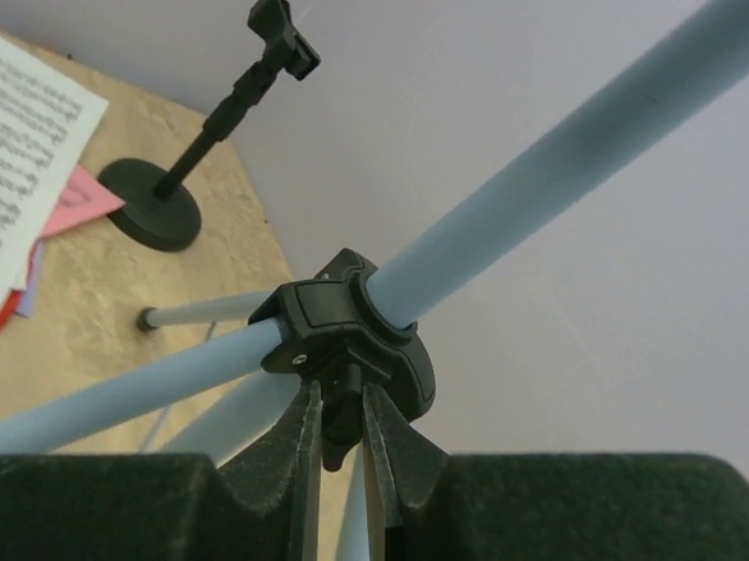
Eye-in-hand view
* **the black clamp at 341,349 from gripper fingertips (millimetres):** 13
